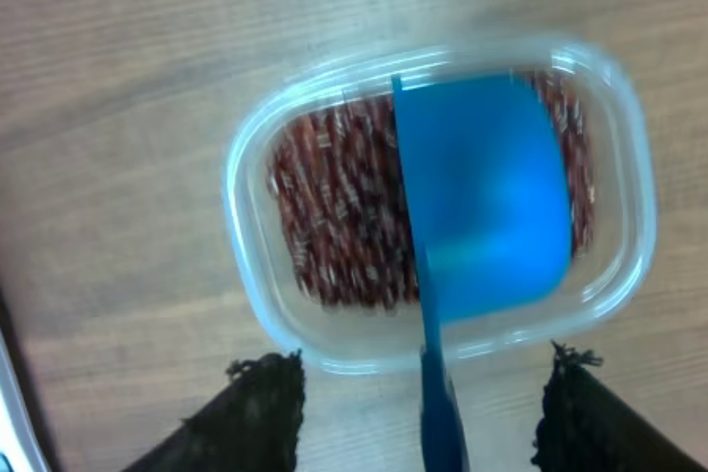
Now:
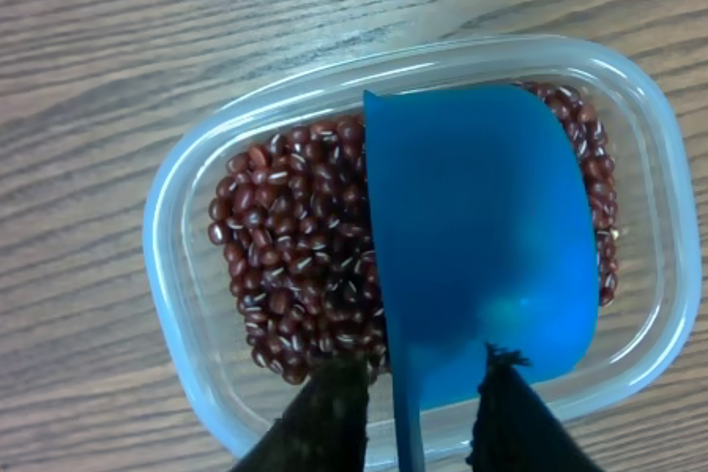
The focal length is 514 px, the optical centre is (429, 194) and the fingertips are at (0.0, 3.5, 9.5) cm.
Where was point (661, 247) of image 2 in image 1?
[627, 212]
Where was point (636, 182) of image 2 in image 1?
[608, 157]
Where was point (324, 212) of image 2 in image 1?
[358, 172]
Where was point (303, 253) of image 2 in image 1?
[341, 204]
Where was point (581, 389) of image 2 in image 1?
[558, 314]
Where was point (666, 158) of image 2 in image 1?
[631, 139]
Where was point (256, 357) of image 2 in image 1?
[302, 286]
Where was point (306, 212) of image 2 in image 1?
[345, 172]
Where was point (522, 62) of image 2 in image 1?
[516, 55]
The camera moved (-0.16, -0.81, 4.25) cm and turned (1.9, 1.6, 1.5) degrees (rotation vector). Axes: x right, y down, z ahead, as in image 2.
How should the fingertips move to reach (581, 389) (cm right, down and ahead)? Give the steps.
Same point in image 1: (558, 314)
Lens distortion: small
Without the rotation = (558, 314) rotated by (-1.9, -1.6, -1.5) degrees = (547, 328)
Disparity in y = 328 - 389 = -61 px
Pixels from centre = 328 - 194 = 134 px
Depth = (focal length × move down - pixels from centre × move ahead) / disparity = (514 × (-0.81) - 134 × 4.25) / (-61) = (-416.34 - 569.5) / (-61) = -985.84 / (-61) = 16.2 cm
Right of the camera = (x - centre x) × depth / focal length = (581 - 429) × 16.2 / 514 = 4.8 cm
Down from the camera = (y - centre y) × depth / focal length = (389 - 194) × 16.2 / 514 = 6.1 cm
Offset = (right, down, depth) - fingertips = (4.8, 6.1, 16.2) - (0.0, 3.5, 9.5) = (4.8, 2.6, 6.7) cm
Between the fingers? no
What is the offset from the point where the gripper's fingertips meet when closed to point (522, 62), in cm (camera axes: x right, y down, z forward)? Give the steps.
Same point in image 1: (516, 55)
Lens distortion: small
Without the rotation = (516, 55) rotated by (-1.9, -1.6, -1.5) degrees = (497, 72)
Disparity in x = 497 - 522 = -25 px
Pixels from centre = 497 - 429 = 68 px
Depth = (focal length × move right - pixels from centre × move ahead) / disparity = (514 × (-0.16) - 68 × 4.25) / (-25) = (-82.24 - 289) / (-25) = -371.24 / (-25) = 14.8 cm
Right of the camera = (x - centre x) × depth / focal length = (522 - 429) × 14.8 / 514 = 2.7 cm
Down from the camera = (y - centre y) × depth / focal length = (62 - 194) × 14.8 / 514 = -3.8 cm
Offset = (right, down, depth) - fingertips = (2.7, -3.8, 14.8) - (0.0, 3.5, 9.5) = (2.7, -7.3, 5.3) cm
Between the fingers? no
